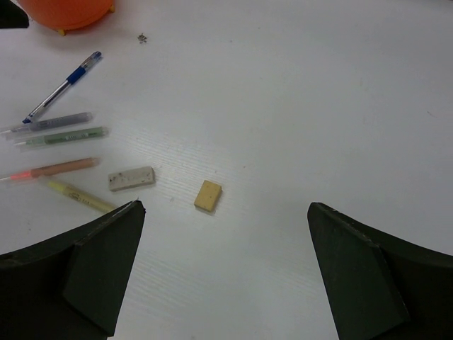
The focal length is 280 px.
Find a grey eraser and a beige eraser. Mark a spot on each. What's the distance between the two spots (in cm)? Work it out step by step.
Grey eraser: pixel (132, 178), depth ≈ 33.4 cm
Beige eraser: pixel (208, 195), depth ≈ 32.3 cm
Gap in the image plane ≈ 9.4 cm
Depth gap = 33.4 − 32.3 = 1.1 cm
Straight-line distance = √(gap in the image plane² + depth gap²) = √(9.4² + 1.1²) = 9.5 cm
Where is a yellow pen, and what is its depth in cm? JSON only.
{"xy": [81, 197], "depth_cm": 32.9}
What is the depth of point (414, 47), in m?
0.418
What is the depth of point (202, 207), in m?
0.321
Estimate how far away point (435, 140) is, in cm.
35.7
